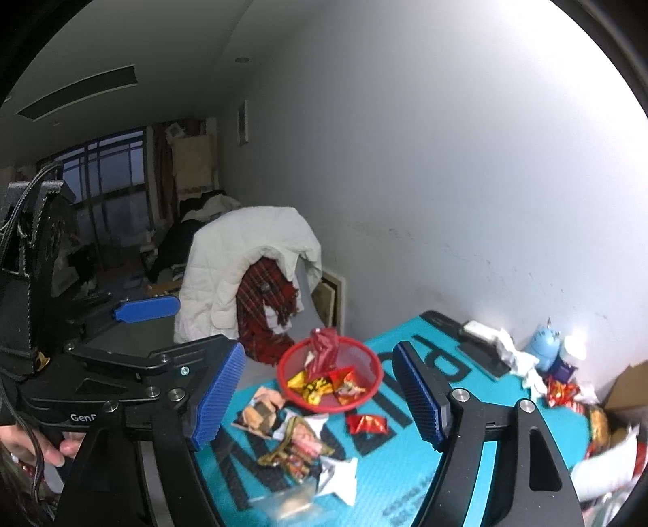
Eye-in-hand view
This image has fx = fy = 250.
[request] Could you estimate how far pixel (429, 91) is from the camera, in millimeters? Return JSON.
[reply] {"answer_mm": 497}
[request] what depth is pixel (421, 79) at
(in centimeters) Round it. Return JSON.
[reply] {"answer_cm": 50}
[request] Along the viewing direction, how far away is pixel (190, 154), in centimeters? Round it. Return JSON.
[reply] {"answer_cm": 241}
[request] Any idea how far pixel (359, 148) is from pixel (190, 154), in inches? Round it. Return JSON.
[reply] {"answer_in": 99}
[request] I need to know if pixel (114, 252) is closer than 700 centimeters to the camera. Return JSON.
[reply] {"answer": true}
